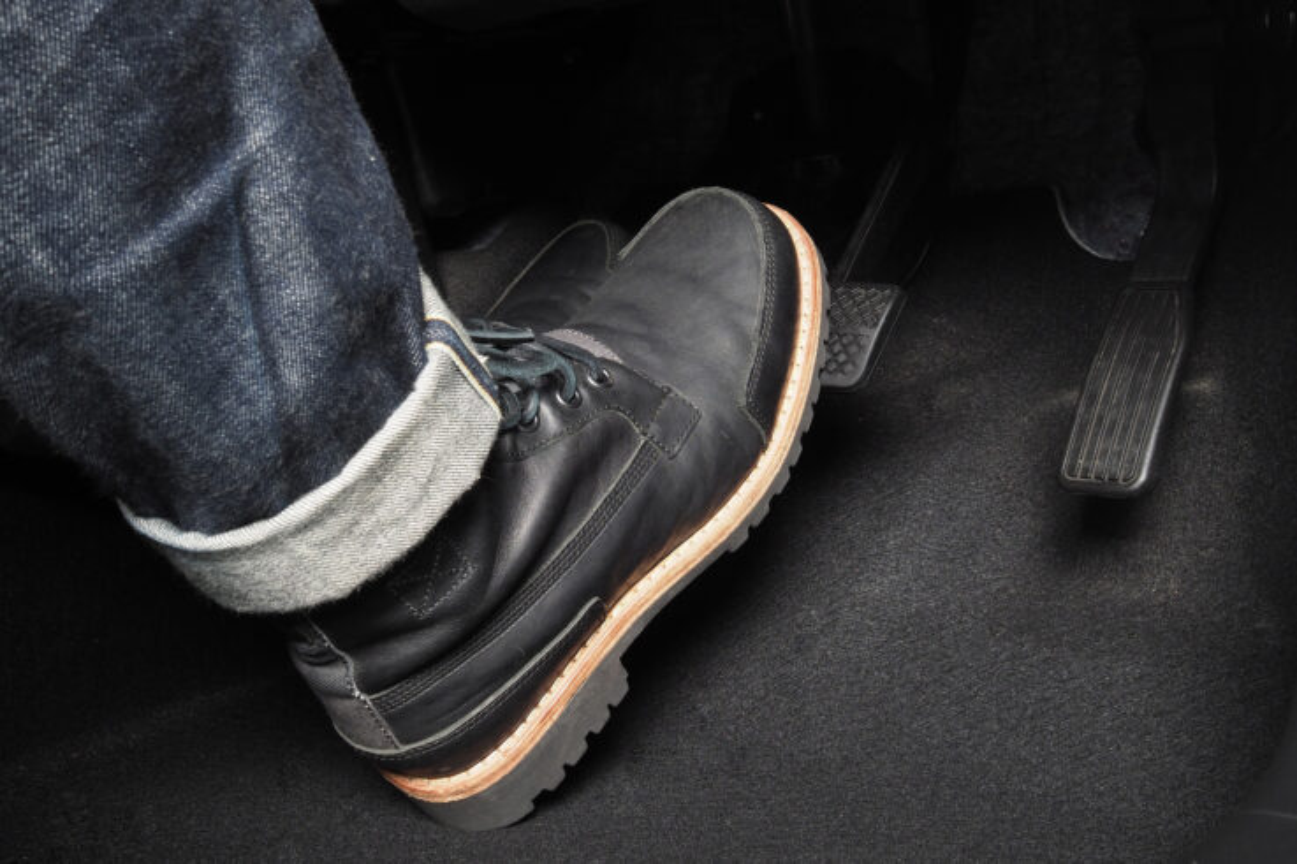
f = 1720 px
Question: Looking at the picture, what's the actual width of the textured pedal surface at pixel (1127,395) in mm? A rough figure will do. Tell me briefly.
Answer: About 43 mm, judging by the image.

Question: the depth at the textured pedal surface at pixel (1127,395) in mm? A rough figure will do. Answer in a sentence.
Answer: The textured pedal surface at pixel (1127,395) sits about 861 mm away.

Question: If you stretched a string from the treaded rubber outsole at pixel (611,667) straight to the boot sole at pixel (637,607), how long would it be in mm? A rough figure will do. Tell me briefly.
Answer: Somewhere around 30 mm.

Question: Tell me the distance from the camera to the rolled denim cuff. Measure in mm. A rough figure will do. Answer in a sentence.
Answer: I'd estimate 634 mm.

